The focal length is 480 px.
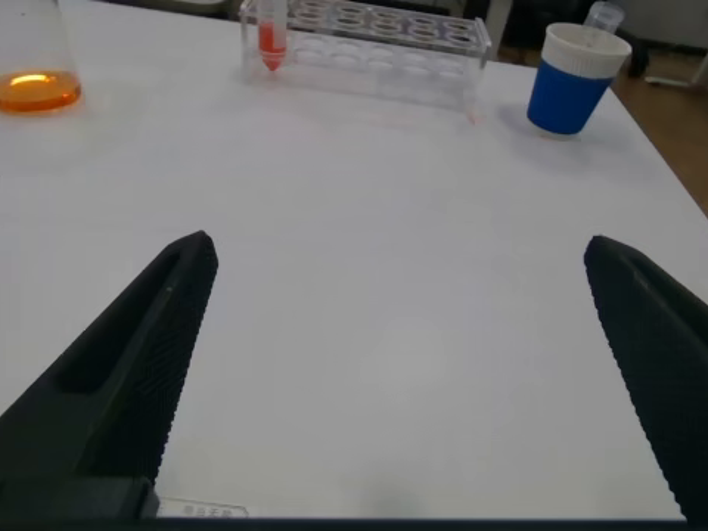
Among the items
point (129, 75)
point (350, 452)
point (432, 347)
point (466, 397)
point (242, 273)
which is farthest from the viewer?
point (129, 75)

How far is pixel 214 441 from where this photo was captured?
228 millimetres

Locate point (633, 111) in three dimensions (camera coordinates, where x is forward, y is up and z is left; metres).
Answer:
(2.381, 0.780, -1.417)

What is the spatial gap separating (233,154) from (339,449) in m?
0.267

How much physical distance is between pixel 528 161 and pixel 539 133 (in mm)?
65

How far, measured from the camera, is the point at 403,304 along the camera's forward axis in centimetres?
30.3

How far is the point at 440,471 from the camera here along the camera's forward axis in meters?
0.229

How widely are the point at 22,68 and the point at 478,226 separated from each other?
15.16 inches

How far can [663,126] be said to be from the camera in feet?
7.546

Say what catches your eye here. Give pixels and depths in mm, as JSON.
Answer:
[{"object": "table", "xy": [384, 235], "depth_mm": 350}]

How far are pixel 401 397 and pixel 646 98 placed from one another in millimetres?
2920

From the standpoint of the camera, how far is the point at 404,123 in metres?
0.475

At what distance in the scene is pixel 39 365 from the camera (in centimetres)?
24.7

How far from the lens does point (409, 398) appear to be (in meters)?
0.255

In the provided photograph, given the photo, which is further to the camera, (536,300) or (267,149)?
(267,149)

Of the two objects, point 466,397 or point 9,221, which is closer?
point 466,397

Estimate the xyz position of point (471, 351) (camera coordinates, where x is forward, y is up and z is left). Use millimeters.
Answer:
(282, -51, -70)

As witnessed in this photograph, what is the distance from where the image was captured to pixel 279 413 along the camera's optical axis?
242 millimetres
